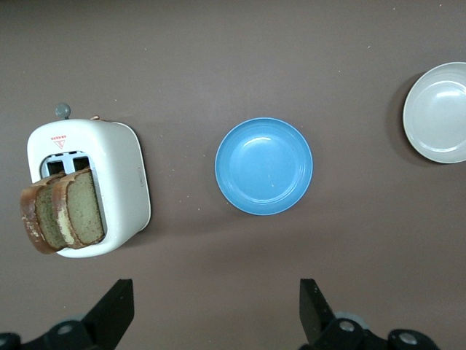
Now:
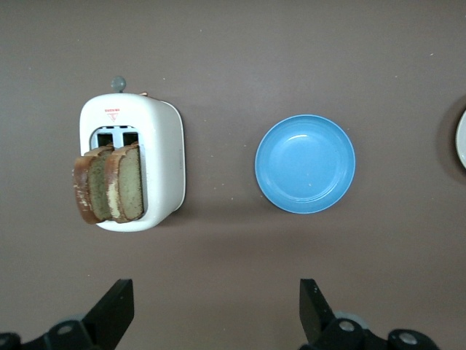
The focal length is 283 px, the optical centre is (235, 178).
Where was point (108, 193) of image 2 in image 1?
[58, 220]
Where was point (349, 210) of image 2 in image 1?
[314, 205]
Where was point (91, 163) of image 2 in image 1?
[38, 193]
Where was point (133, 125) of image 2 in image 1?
[82, 150]
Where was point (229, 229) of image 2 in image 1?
[200, 240]
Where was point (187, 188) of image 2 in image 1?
[153, 205]
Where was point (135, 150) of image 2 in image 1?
[86, 174]
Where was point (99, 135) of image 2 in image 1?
[49, 163]
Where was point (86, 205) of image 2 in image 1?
[37, 235]
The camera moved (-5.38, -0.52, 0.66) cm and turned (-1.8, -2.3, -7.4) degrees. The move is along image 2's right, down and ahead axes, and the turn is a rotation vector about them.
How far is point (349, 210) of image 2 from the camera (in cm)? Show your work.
Match in image 1: (314, 205)
Lens distortion: small
Without the rotation = (314, 205) rotated by (1.8, 2.3, 7.4) degrees = (322, 207)
Shift in x = 322 - 349 = -27 px
Pixels from centre = 322 - 235 = 87 px
Depth = (focal length * move right - pixels from centre * move ahead) / shift = (283 * (-5.38) - 87 * 0.66) / (-27) = (-1522.54 - 57.42) / (-27) = -1579.96 / (-27) = 58.5 cm
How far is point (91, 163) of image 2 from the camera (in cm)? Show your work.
Match in image 1: (38, 193)
Lens distortion: small
Without the rotation = (38, 193) rotated by (1.8, 2.3, 7.4) degrees = (55, 160)
Shift in x = 55 - 91 = -36 px
Pixels from centre = 55 - 235 = -180 px
Depth = (focal length * move right - pixels from centre * move ahead) / shift = (283 * (-5.38) - (-180) * 0.66) / (-36) = (-1522.54 - (-118.8)) / (-36) = -1403.74 / (-36) = 39.0 cm
